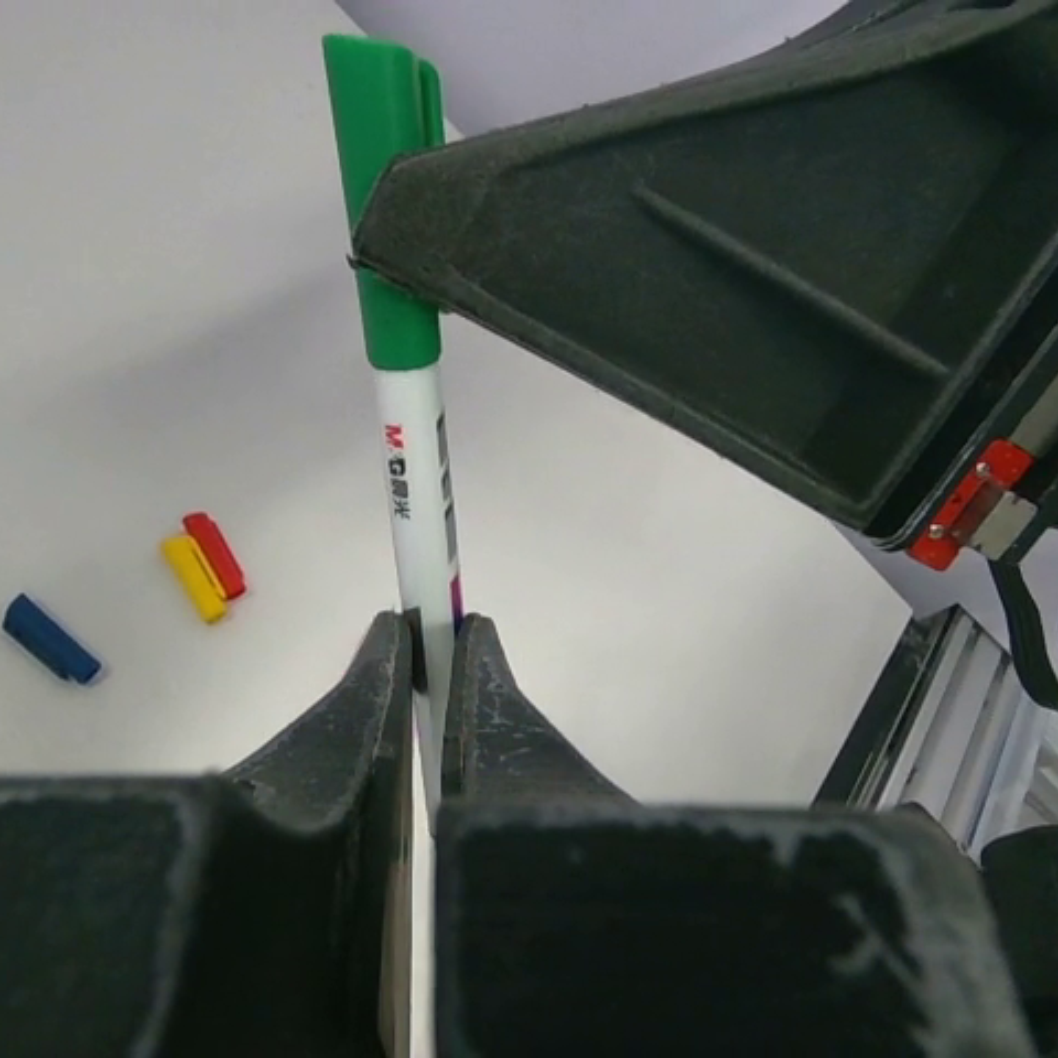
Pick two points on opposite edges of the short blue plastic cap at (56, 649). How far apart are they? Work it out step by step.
True span ≈ 4.2 cm
Edges: (9, 607), (91, 680)
Span in pixels = √((91 − 9)² + (680 − 607)²) = 110 px
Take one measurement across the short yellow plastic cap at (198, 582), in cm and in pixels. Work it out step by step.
True span ≈ 4.3 cm
Edges: (171, 535), (220, 619)
Span in pixels = √((220 − 171)² + (619 − 535)²) = 97 px
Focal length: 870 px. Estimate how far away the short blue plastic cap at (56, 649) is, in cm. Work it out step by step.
Depth = focal length × true span / span in pixels = 870 × 4.2 / 110 = 33.2 cm
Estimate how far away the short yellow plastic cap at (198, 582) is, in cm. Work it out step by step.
Depth = focal length × true span / span in pixels = 870 × 4.3 / 97 = 38.6 cm
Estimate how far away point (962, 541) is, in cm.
11.7
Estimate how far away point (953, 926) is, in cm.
3.2
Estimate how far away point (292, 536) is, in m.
0.410
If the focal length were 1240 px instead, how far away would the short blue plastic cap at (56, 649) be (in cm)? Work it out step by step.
Depth = focal length × true span / span in pixels = 1240 × 4.2 / 110 = 47.3 cm
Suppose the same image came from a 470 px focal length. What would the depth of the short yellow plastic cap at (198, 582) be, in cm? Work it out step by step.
Depth = focal length × true span / span in pixels = 470 × 4.3 / 97 = 20.8 cm
